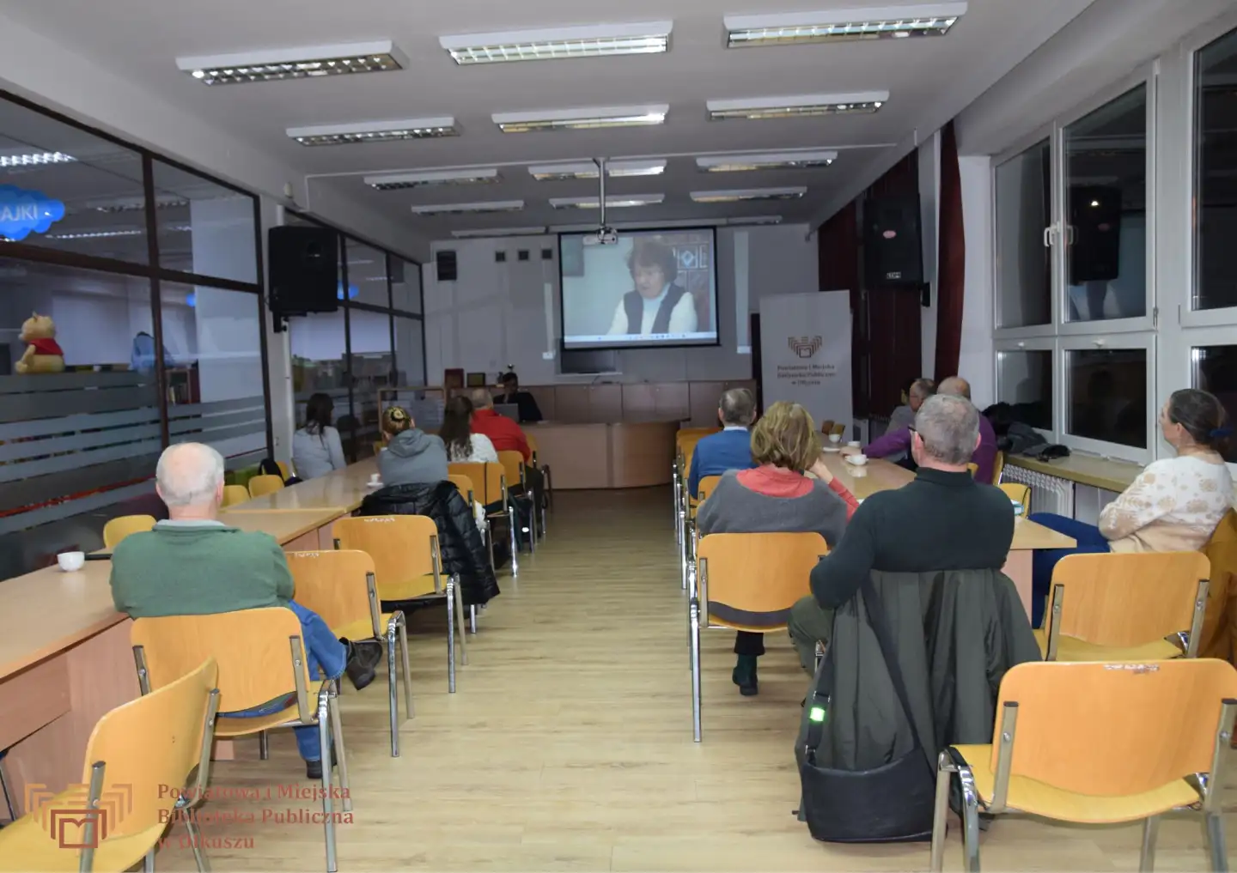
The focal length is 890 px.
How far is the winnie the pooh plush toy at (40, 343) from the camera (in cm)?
504.3
